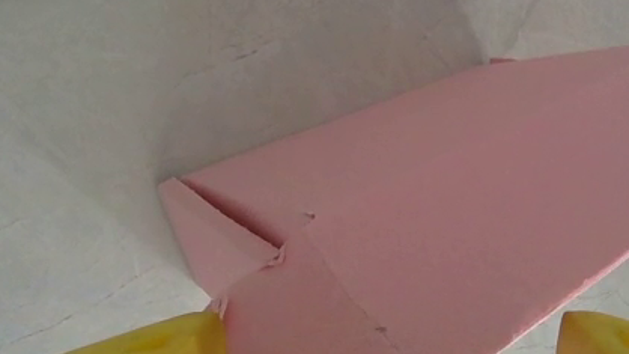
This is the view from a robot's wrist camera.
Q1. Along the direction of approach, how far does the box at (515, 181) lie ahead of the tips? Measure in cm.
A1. 4.6

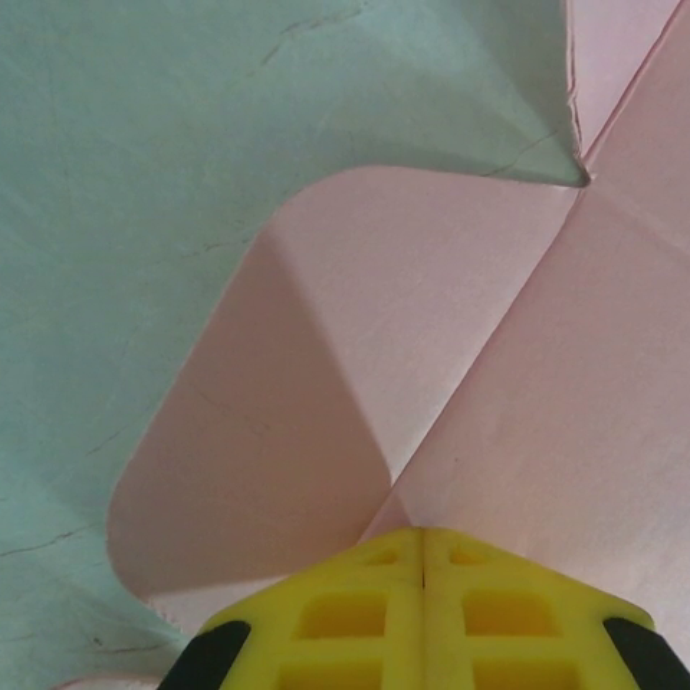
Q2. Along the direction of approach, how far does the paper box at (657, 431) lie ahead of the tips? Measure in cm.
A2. 1.0

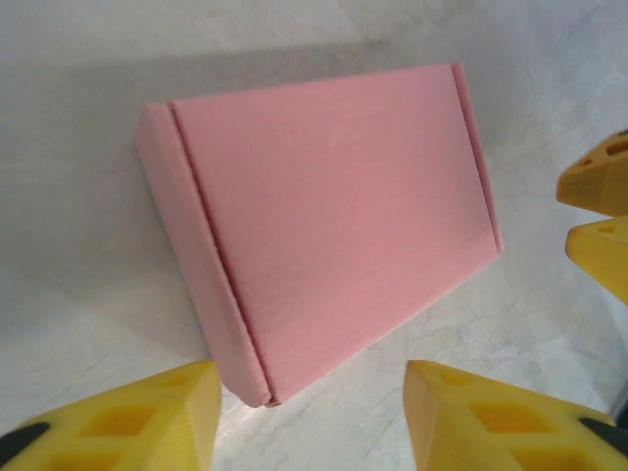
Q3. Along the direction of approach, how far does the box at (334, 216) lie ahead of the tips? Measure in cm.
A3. 6.1

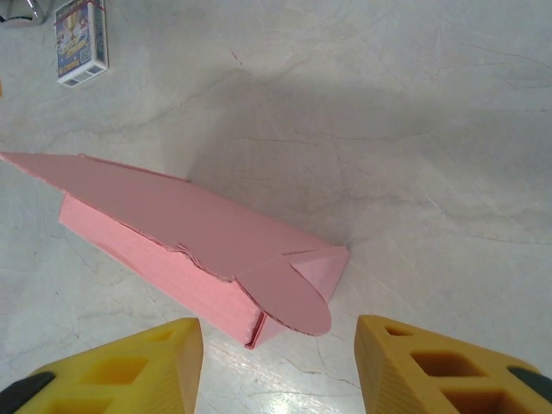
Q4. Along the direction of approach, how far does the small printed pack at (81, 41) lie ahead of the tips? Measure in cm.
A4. 32.2

